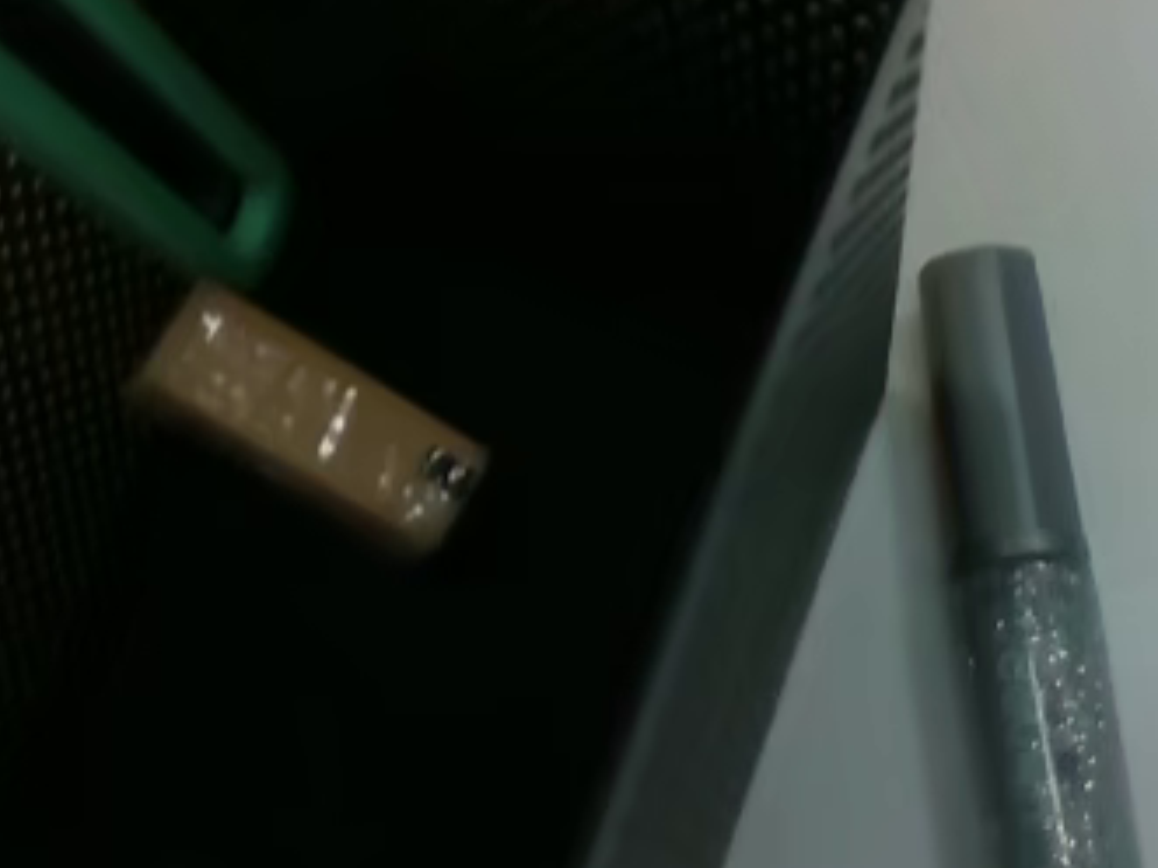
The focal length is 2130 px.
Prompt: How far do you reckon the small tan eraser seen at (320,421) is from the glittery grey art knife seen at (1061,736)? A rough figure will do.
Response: 0.08 meters.

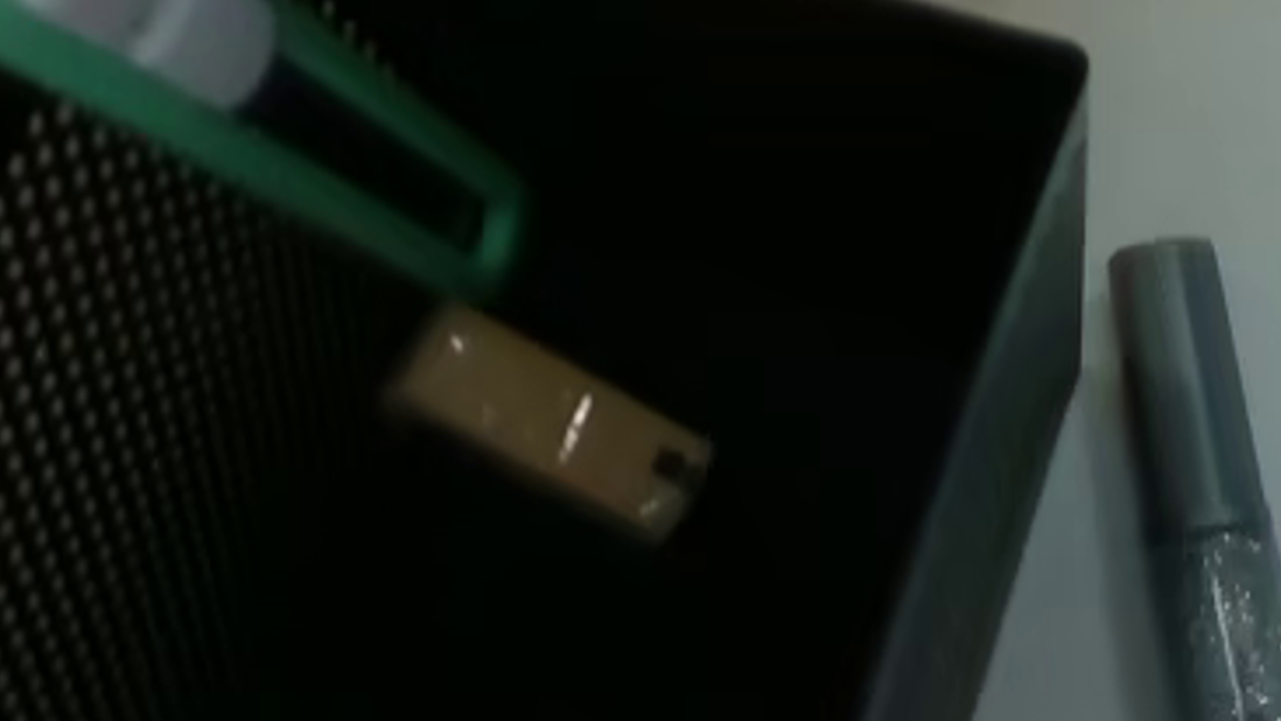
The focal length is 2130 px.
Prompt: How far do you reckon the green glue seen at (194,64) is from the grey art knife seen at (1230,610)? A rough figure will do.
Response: 0.12 meters.

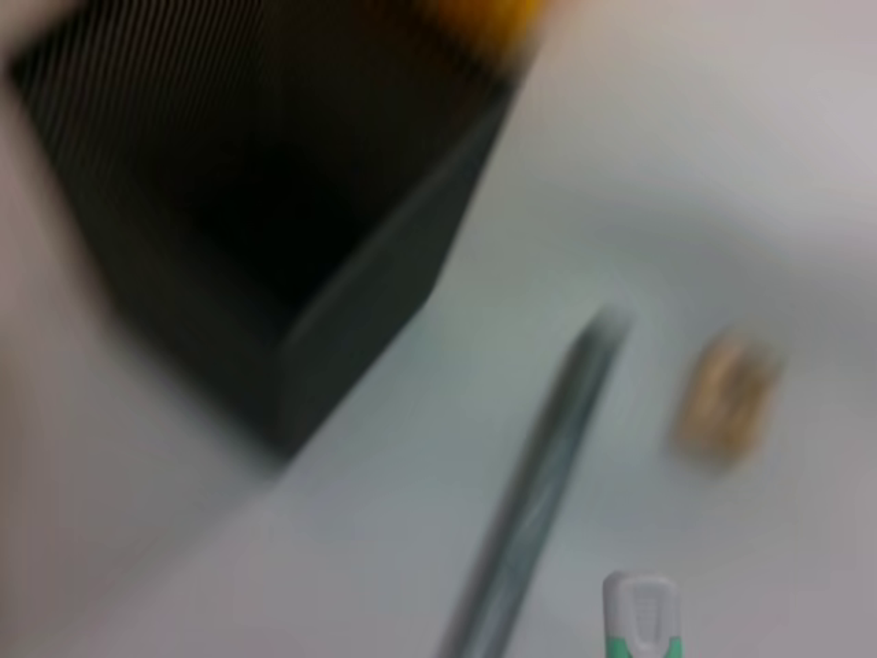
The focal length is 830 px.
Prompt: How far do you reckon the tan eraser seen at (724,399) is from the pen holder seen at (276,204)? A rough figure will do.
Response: 0.15 meters.

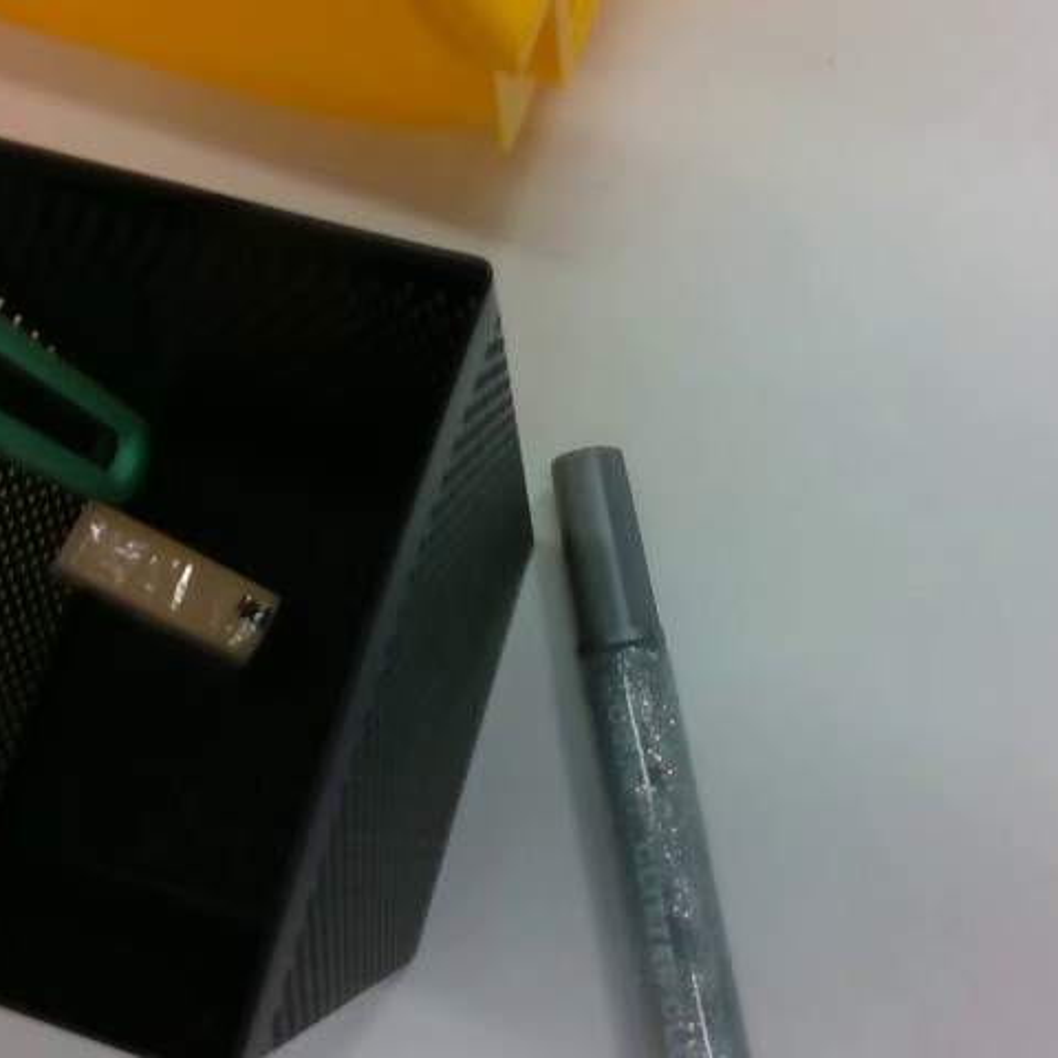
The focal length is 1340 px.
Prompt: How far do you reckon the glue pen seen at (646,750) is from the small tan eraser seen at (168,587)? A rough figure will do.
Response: 0.08 meters.

